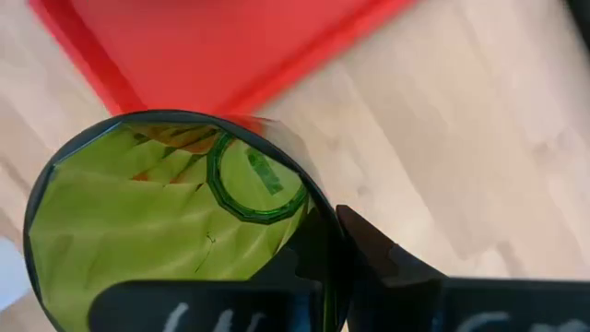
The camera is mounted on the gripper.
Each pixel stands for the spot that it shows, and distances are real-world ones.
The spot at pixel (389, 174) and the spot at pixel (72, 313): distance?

23.9 centimeters.

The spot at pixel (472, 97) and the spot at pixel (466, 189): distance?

8.0 centimeters.

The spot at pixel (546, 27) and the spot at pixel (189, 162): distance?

27.8 centimeters.

